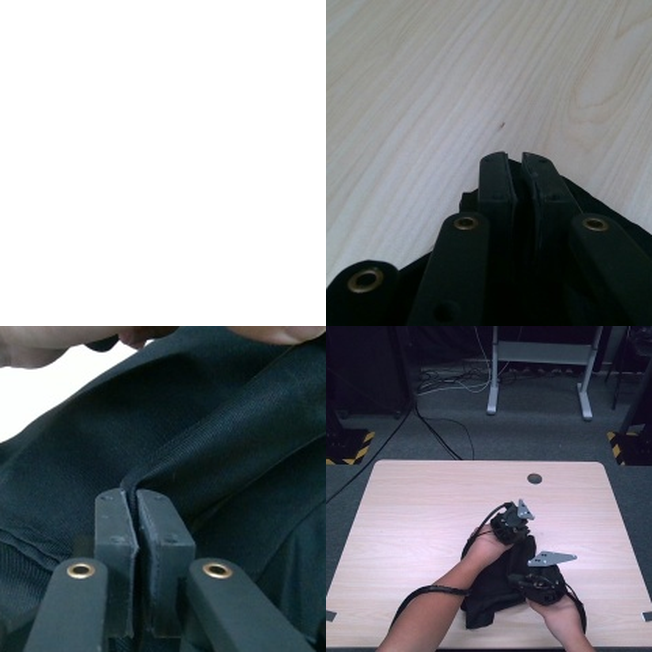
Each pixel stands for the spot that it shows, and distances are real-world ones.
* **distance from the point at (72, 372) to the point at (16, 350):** 7.3 inches
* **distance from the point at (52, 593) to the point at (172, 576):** 1.1 inches
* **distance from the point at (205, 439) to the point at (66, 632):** 2.7 inches
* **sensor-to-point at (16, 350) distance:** 4.1 inches
